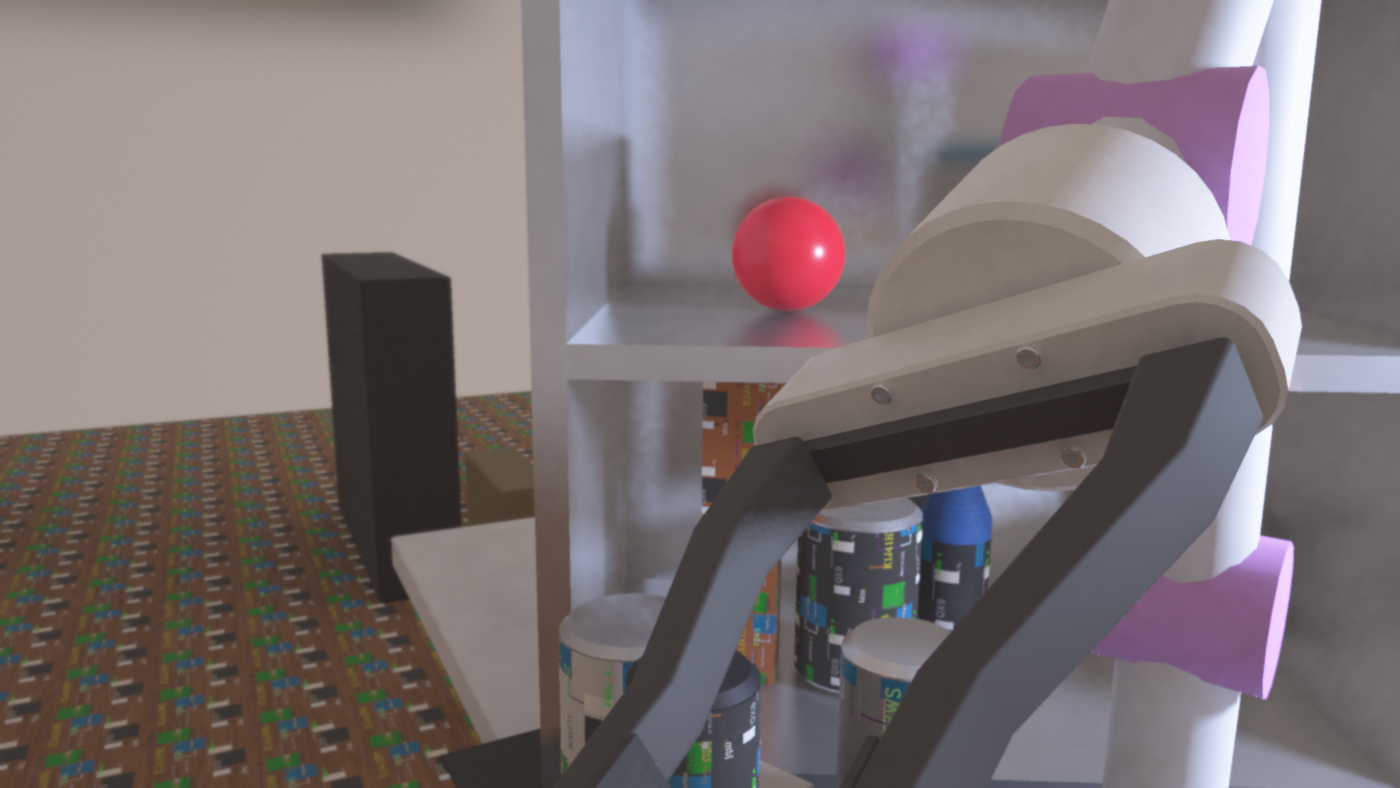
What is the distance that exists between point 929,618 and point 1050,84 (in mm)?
431

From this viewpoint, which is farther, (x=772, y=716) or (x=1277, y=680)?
(x=1277, y=680)

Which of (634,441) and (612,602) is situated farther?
(634,441)

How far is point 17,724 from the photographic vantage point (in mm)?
2049

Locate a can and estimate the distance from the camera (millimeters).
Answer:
(852, 580), 594 millimeters

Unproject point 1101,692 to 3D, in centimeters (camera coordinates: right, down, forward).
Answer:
(24.3, 18.0, 62.2)

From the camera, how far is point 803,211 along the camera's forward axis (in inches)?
22.94

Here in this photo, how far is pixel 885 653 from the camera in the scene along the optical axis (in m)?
0.414

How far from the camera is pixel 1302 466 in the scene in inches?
24.72

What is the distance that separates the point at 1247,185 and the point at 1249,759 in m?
0.377

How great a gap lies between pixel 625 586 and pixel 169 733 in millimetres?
1675

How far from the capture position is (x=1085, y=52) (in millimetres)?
695

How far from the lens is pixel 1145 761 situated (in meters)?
0.415

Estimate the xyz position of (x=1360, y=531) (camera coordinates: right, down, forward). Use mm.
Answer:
(365, 76, 569)

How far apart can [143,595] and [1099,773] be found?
271.7cm

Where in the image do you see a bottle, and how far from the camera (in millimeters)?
(953, 555), 660 millimeters

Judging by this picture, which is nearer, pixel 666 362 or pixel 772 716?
pixel 666 362

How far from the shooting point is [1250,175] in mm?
312

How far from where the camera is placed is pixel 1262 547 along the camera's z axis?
1.283 feet
